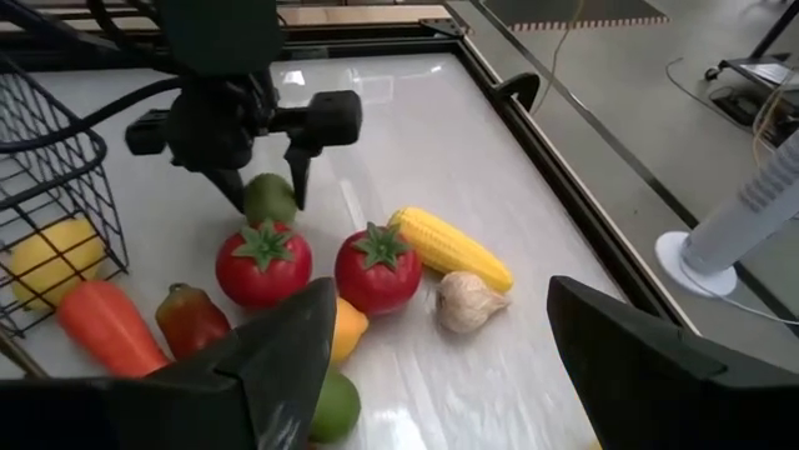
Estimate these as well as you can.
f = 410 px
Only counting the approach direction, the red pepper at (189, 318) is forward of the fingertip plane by 15 cm.
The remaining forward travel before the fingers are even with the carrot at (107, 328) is 14 cm.
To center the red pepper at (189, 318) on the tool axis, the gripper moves 16 cm to the left and 11 cm down.
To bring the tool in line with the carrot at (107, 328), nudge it left.
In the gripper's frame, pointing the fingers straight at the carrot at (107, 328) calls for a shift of 21 cm to the left and 11 cm down.
